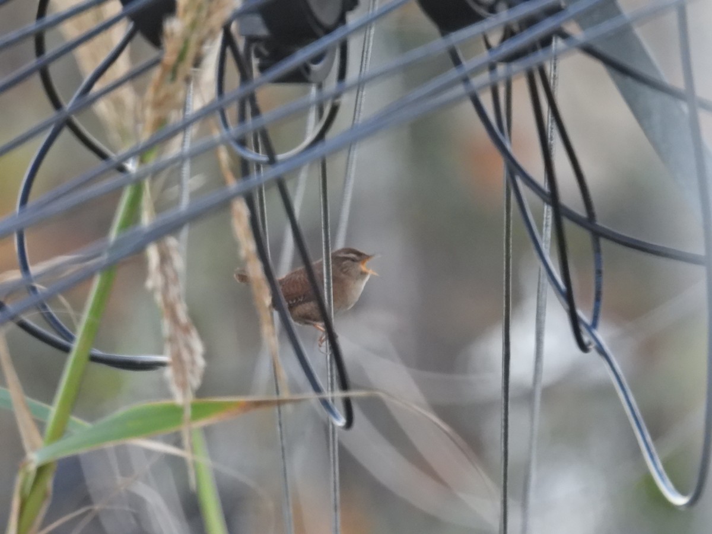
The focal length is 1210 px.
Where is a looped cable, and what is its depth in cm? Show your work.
Position in the image: (304, 255)
Endpoints: (224, 29), (338, 426)
Size in the image = √((338 − 224)² + (426 − 29)²) = 413 px
Actual size ≈ 31.4 cm
Distance from the camera = focal length × actual size ÷ size in the image = 1210 × 31.4 ÷ 413 = 92.0 cm
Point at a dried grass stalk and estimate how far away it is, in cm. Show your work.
Position in the image: (253, 267)
Endpoints: (221, 146), (285, 394)
Size in the image = √((285 − 221)² + (394 − 146)²) = 256 px
Actual size ≈ 15.6 cm
Distance from the camera = focal length × actual size ÷ size in the image = 1210 × 15.6 ÷ 256 = 73.7 cm
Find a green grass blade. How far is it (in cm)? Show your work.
Position in the image: (145, 423)
Endpoints: (33, 453), (275, 400)
Size in the image = √((275 − 33)² + (453 − 400)²) = 248 px
Actual size ≈ 15.0 cm
Distance from the camera = focal length × actual size ÷ size in the image = 1210 × 15.0 ÷ 248 = 73.2 cm
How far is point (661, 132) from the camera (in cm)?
91.4
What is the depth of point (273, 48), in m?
0.916
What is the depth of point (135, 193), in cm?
76.5
